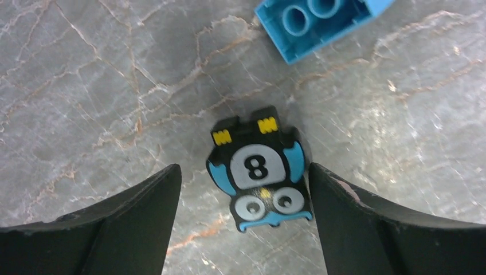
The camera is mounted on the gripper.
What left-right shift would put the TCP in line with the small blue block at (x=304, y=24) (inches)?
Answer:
Right by 1.1 inches
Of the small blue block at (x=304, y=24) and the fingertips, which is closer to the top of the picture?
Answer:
The small blue block at (x=304, y=24)
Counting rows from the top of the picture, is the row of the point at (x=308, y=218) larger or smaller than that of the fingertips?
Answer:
Larger
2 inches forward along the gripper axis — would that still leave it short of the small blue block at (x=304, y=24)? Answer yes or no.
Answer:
No
